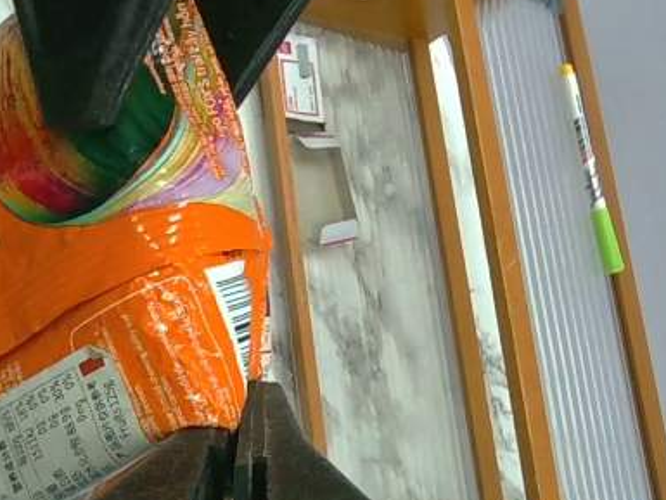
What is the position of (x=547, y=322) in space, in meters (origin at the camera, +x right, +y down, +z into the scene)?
(0.125, 0.043, 0.409)

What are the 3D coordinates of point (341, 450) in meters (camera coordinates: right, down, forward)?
(0.006, 0.142, 0.476)

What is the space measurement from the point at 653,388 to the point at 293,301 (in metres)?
0.24

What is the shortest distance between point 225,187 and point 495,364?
0.52 metres

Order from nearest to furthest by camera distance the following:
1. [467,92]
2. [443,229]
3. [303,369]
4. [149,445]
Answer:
[149,445]
[467,92]
[303,369]
[443,229]

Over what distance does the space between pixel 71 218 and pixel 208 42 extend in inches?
1.79

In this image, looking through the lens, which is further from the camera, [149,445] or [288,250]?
[288,250]

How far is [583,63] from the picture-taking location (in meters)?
0.49

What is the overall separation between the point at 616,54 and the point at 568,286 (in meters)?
0.18

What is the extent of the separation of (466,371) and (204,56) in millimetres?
442

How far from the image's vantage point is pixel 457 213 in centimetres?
57.4

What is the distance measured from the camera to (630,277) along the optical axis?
17.96 inches

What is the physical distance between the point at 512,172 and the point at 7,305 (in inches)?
13.66

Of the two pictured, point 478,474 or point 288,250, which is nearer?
point 288,250

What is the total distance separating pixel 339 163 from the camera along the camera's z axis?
0.52 meters

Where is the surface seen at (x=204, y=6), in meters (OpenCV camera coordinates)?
(-0.028, -0.052, 0.148)

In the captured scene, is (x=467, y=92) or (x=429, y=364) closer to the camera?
(x=467, y=92)

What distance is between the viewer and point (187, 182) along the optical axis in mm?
123

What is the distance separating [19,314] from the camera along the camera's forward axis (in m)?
0.12

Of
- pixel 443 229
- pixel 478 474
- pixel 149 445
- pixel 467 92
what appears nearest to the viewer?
pixel 149 445

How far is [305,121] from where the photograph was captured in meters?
0.50

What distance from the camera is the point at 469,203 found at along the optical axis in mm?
644

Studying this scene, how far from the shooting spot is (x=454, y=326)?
0.57 m
